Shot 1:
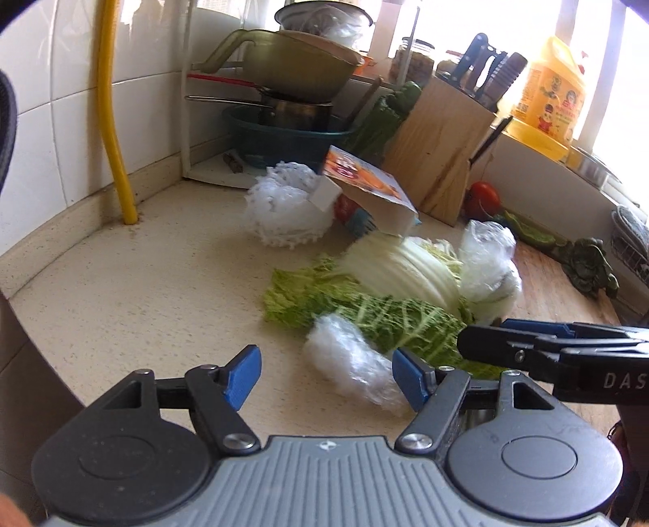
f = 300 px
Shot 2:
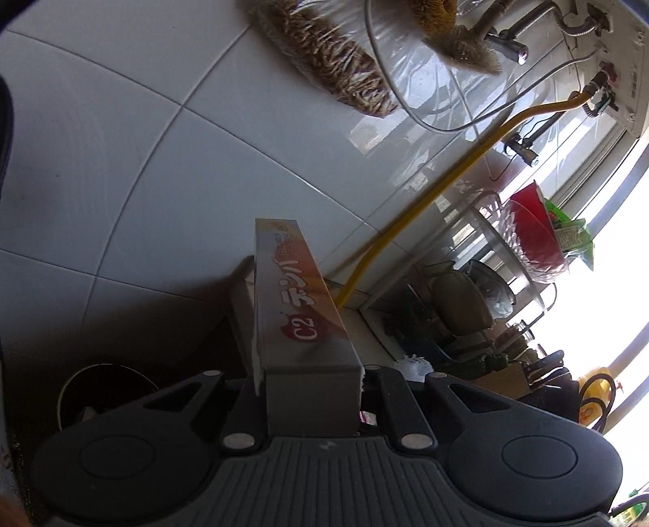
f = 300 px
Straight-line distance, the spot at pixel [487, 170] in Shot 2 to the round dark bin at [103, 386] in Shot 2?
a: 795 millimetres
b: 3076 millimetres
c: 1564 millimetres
a
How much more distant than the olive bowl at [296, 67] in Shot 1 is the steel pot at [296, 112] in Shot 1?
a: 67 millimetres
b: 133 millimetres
a
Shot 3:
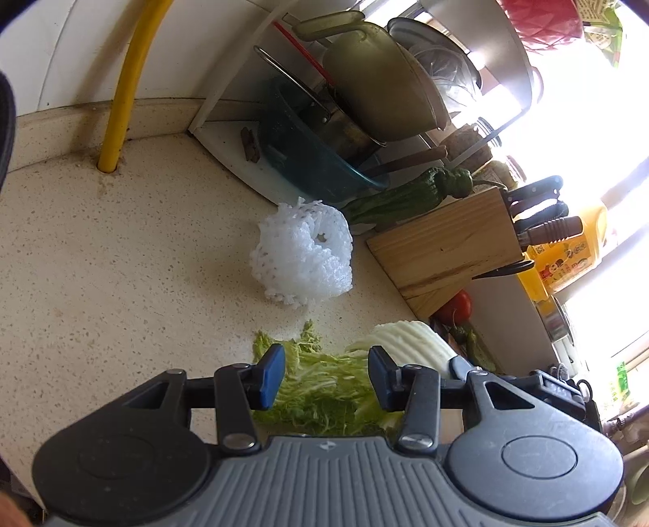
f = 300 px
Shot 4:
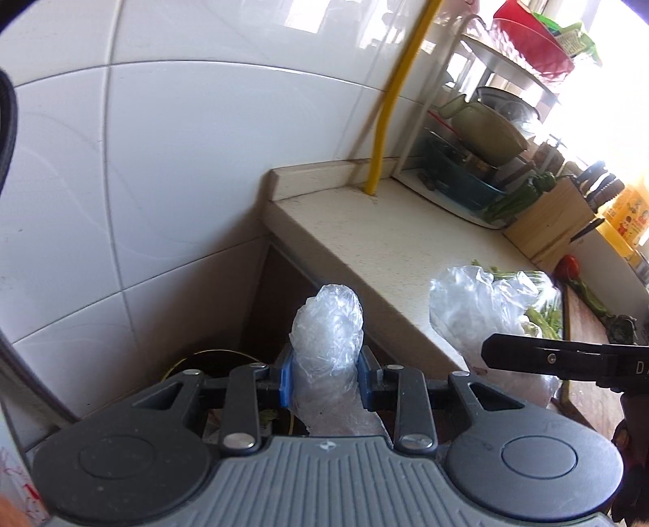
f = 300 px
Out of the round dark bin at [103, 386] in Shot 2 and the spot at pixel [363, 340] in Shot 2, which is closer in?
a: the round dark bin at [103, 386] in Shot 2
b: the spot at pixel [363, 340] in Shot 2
a
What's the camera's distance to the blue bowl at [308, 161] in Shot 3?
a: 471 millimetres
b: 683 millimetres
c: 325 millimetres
c
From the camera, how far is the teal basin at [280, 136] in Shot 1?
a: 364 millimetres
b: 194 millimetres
a
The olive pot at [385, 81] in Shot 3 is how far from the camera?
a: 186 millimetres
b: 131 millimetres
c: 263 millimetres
c
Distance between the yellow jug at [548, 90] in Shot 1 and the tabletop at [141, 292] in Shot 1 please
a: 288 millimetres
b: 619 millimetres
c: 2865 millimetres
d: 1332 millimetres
b
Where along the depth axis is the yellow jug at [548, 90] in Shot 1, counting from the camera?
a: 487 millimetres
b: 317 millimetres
b
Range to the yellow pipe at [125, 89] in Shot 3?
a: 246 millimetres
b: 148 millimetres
b
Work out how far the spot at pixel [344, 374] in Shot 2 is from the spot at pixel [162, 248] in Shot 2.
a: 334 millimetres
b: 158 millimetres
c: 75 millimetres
a
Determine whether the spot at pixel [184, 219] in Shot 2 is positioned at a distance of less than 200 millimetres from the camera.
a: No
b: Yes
a
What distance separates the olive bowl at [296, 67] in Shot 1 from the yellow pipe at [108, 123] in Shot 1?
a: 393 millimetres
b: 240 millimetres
b
